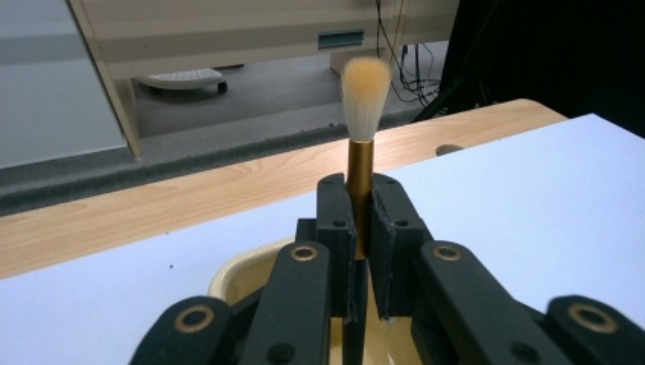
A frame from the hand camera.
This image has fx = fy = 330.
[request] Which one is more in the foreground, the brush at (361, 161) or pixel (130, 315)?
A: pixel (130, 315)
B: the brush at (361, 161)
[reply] B
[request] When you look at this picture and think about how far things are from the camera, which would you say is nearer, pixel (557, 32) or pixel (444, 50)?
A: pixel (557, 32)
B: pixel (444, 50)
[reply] A
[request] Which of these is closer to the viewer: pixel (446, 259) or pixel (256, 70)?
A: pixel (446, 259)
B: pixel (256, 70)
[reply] A
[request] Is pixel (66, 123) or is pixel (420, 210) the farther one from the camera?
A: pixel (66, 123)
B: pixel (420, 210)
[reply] A
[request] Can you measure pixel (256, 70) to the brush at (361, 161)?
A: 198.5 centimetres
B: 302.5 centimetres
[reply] A
